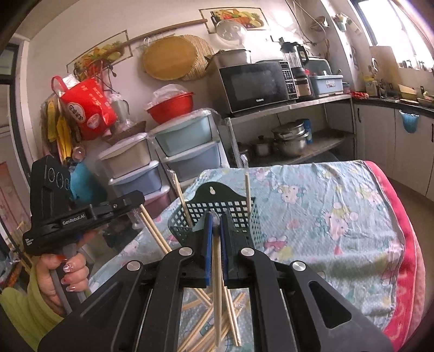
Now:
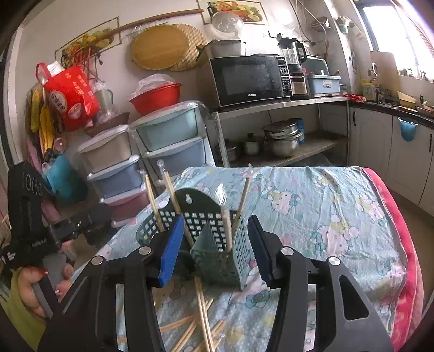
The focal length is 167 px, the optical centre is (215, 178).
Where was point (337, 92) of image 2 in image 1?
[341, 91]
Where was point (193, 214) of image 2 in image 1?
[216, 204]
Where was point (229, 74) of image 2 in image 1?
[238, 82]
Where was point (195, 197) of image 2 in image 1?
[217, 189]
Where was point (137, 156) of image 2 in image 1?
[156, 161]
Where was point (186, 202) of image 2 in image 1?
[210, 193]
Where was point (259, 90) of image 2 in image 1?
[266, 94]
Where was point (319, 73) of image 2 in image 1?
[322, 73]
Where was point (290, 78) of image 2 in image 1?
[294, 81]
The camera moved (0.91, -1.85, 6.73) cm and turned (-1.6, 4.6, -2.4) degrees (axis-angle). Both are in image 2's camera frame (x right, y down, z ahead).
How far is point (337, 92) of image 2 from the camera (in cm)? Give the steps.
Match in image 1: (341, 91)
Lens distortion: too large to triangulate
Depth by eye ≈ 93.7 cm
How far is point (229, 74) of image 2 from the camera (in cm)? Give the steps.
Match in image 1: (238, 82)
Lens distortion: too large to triangulate
Depth by eye ≈ 68.8 cm
